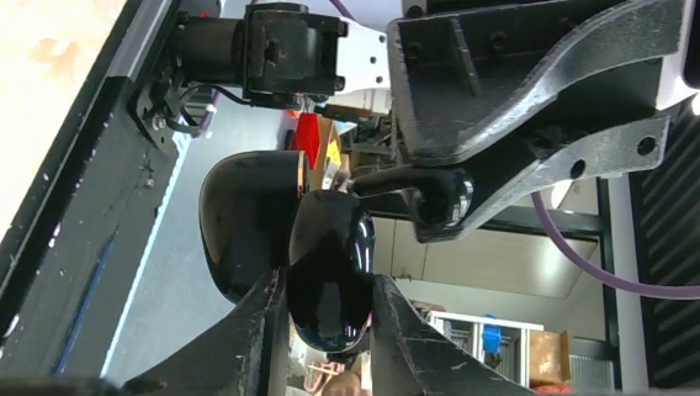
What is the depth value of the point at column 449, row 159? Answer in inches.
5.7in
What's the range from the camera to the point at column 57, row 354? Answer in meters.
0.366m
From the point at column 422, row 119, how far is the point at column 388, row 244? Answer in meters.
4.447m
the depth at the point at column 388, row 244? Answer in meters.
4.571m
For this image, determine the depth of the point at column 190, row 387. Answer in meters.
0.070m
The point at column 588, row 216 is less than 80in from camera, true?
no
